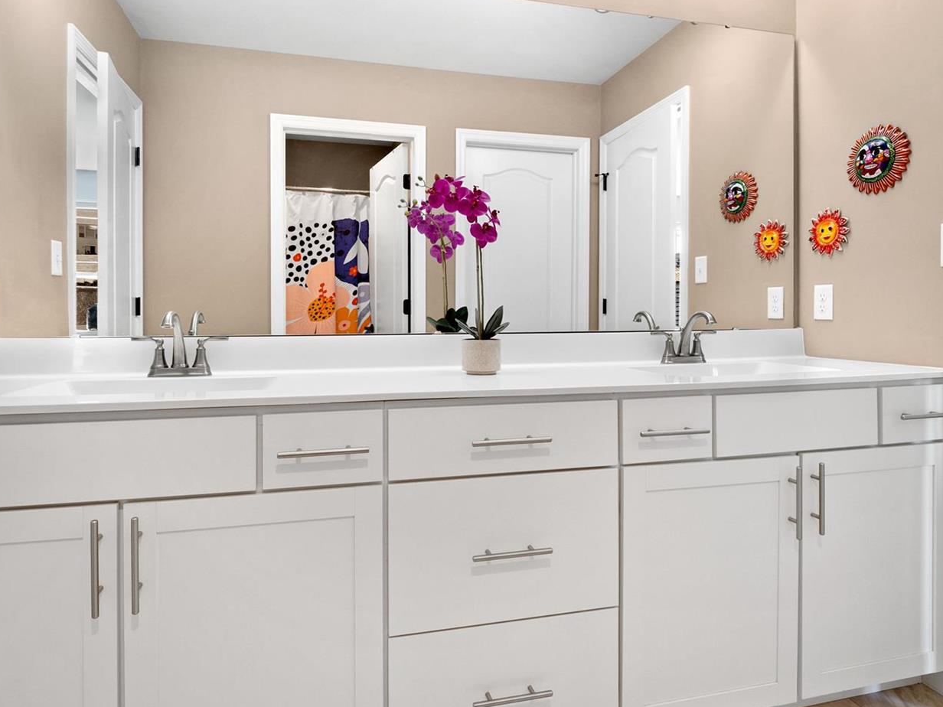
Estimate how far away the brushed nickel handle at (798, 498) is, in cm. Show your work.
Edge pixels: (796, 466), (796, 540)
Physical size ≈ 17.9 cm
Size in the image = 540 − 466 = 74 px
Focal length ≈ 540 px
Distance from the camera = focal length × physical size ÷ size in the image = 540 × 17.9 ÷ 74 = 130.6 cm
